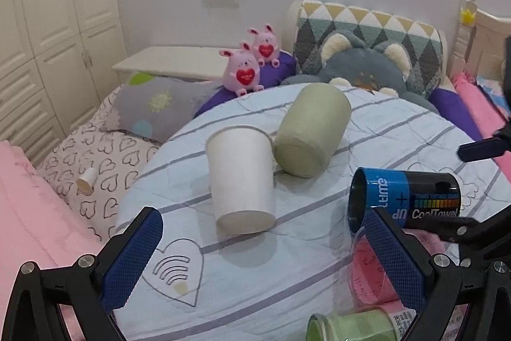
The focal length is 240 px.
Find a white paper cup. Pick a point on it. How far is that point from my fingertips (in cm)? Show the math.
Where the fingertips would meet: at (261, 201), depth ≈ 13.1 cm
White paper cup: at (239, 152), depth ≈ 22.2 cm
Ahead = object depth - fingertip depth = 22.2 - 13.1 = 9.1 cm
Right of the fingertips ≈ -2.0 cm
Down from the fingertips ≈ -2.2 cm
Straight-line distance = √(ahead² + right² + down²) = √(9.1² + (-2.0)² + (-2.2)²) = 9.6 cm
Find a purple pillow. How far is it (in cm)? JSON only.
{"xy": [272, 77], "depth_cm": 84.1}
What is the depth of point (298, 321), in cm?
15.1
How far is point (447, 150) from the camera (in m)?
0.305
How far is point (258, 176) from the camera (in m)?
0.214
